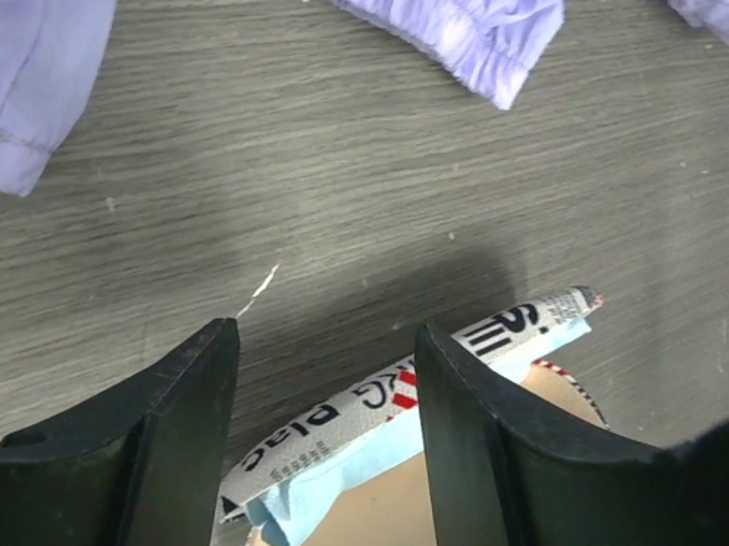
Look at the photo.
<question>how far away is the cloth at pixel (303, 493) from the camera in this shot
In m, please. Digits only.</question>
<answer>0.165</answer>
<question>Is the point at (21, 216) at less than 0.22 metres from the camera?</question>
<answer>Yes</answer>
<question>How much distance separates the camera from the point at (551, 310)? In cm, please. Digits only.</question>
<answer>20.2</answer>
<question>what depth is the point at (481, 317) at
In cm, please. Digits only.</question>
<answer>25.3</answer>
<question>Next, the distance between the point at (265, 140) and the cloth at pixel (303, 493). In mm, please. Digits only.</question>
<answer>109</answer>
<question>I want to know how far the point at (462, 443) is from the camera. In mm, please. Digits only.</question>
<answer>93</answer>
